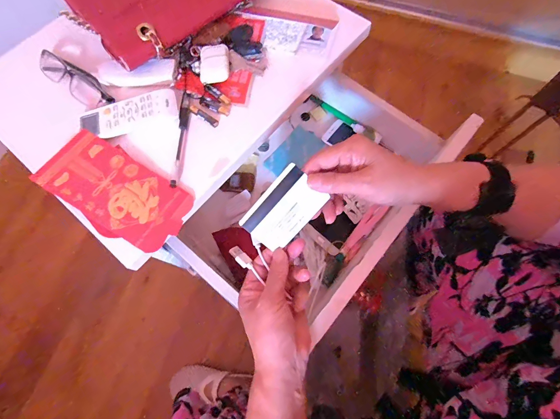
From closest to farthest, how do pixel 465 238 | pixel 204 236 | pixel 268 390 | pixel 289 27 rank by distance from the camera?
pixel 268 390
pixel 465 238
pixel 289 27
pixel 204 236

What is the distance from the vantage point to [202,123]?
38.3 centimetres

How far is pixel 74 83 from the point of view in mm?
413

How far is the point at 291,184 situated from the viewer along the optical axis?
11.83 inches

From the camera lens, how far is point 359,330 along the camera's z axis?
644mm

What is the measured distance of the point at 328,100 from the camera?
0.557 m

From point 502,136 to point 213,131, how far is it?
2.042 ft

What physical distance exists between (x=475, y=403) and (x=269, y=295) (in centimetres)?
29.0

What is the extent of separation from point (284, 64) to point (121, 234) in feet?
1.012

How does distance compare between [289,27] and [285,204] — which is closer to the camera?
[285,204]

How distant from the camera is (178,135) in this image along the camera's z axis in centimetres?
37.6

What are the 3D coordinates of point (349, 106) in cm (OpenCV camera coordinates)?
(12.6, -18.7, 52.7)

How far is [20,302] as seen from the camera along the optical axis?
2.861 ft

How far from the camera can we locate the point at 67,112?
1.452ft

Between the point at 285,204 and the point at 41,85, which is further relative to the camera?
the point at 41,85

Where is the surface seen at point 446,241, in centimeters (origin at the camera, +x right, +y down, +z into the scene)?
(22.5, 4.3, 39.0)

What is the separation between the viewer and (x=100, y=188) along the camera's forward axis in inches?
13.90

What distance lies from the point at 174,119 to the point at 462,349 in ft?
1.691

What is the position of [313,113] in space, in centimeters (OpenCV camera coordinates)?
(6.6, -19.0, 57.3)

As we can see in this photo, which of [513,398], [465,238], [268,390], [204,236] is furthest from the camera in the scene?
[204,236]

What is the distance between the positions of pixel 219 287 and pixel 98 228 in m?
0.163

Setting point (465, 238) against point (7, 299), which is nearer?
point (465, 238)

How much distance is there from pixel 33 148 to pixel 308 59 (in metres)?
0.395
